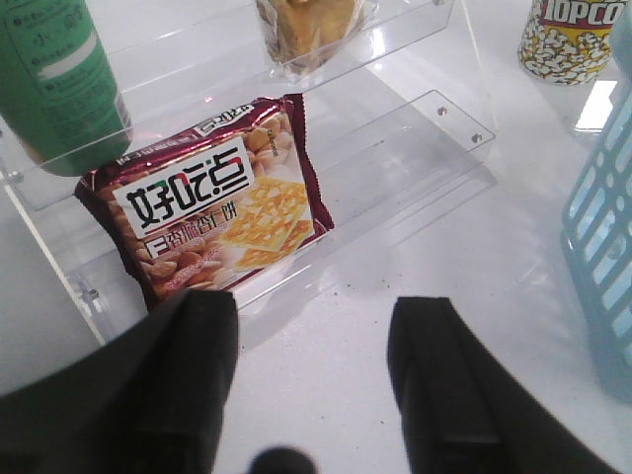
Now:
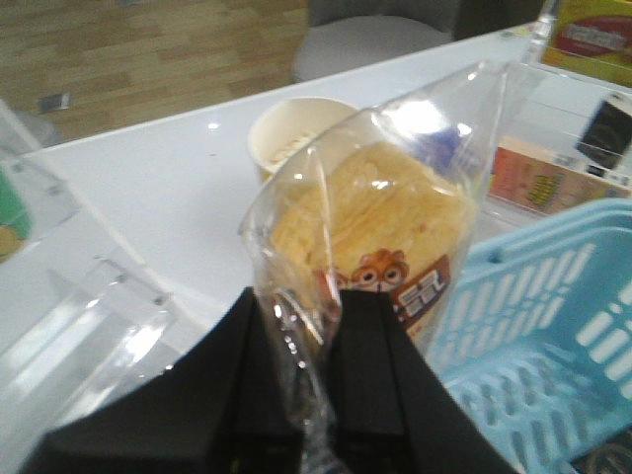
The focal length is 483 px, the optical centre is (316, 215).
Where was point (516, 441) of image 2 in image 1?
out of view
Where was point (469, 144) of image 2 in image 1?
out of view
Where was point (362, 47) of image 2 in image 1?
out of view
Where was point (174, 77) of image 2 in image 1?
out of view
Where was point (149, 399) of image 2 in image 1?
on the gripper
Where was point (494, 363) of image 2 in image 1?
out of view
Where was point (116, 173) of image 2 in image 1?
out of view
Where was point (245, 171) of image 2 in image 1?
out of view
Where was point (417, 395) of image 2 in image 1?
on the gripper
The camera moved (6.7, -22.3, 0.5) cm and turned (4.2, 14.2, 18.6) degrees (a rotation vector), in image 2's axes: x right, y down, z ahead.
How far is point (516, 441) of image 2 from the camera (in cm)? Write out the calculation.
Same point in image 1: out of view, so can't triangulate
Depth by eye ~ 43.8 cm
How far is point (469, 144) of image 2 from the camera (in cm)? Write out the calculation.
Same point in image 1: out of view, so can't triangulate
Depth by eye ~ 17.7 cm
